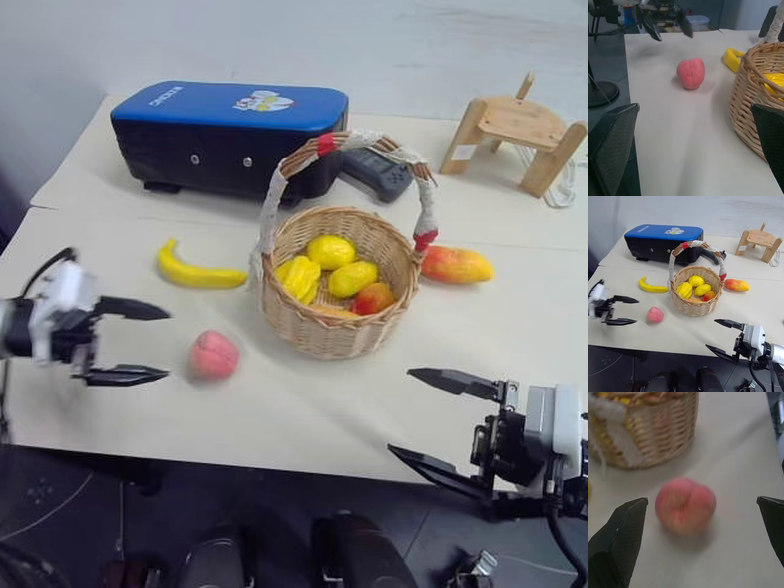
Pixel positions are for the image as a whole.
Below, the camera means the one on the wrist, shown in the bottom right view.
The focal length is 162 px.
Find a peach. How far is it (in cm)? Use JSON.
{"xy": [685, 505], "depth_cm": 14.7}
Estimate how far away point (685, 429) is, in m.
0.23
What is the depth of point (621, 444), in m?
0.20
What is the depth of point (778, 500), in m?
0.08
